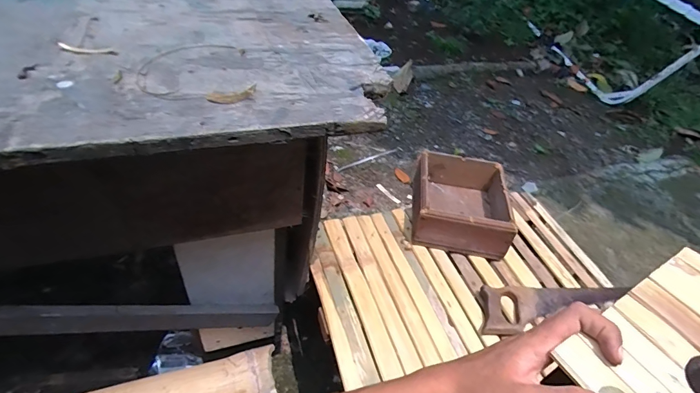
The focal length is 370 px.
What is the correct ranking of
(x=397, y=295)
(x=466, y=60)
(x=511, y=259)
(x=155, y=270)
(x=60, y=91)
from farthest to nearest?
(x=466, y=60) > (x=155, y=270) > (x=511, y=259) > (x=397, y=295) > (x=60, y=91)

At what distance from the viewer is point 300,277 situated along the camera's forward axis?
0.704 meters

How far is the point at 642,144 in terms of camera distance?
6.310 feet

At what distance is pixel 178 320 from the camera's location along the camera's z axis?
672 millimetres

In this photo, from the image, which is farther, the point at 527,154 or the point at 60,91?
the point at 527,154

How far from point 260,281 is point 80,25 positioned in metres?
0.467

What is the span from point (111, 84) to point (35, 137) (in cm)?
10.4

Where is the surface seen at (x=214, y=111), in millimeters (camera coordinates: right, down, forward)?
(-131, -82, 363)

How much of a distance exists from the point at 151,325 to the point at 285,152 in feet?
1.388

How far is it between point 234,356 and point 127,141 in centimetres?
66.5

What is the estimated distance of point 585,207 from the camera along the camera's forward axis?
57.78 inches

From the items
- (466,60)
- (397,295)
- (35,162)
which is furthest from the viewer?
(466,60)

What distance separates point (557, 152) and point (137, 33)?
1.815m

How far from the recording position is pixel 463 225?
30.30 inches

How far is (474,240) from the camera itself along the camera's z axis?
30.99 inches

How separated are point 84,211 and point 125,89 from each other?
141 millimetres

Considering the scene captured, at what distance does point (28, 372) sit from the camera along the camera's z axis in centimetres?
83.3

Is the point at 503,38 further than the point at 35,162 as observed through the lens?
Yes

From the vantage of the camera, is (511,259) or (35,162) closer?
(35,162)

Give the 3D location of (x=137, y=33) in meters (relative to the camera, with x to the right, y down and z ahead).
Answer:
(-0.273, -0.210, 0.481)

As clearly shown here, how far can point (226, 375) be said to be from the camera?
77.5 centimetres

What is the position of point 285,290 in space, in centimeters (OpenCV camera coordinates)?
(-12.5, 18.4, 72.9)

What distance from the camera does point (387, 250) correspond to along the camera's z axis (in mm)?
801
